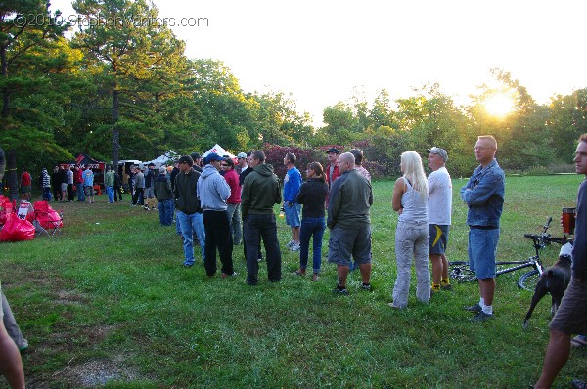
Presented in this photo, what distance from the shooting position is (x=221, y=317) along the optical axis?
17.5ft

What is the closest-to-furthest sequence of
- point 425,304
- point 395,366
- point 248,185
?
point 395,366 < point 425,304 < point 248,185

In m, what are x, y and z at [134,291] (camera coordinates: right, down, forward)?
(-2.26, 1.39, 6.41)

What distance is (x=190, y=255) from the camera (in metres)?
8.06

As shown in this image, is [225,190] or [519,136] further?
[519,136]

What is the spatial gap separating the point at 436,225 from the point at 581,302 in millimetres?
2913

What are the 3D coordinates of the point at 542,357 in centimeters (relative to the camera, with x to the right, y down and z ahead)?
(230, 150, 416)

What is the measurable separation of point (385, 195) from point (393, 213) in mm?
7494

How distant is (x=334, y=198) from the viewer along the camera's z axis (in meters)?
6.00

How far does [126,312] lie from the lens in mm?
5570

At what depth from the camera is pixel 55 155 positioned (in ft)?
70.1

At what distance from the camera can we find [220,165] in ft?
27.5

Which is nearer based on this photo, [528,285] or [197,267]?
[528,285]

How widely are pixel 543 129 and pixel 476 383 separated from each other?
58521mm

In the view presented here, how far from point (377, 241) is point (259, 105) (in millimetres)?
48682

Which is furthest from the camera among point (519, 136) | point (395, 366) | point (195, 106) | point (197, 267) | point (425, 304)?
point (519, 136)

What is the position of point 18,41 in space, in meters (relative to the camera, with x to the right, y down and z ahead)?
(-11.04, -6.14, 18.05)

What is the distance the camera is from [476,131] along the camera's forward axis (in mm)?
53219

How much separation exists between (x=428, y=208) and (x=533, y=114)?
56371 millimetres

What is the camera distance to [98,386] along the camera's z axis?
376cm

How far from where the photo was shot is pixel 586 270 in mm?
3137

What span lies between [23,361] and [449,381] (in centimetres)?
385

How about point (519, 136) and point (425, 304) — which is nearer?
point (425, 304)
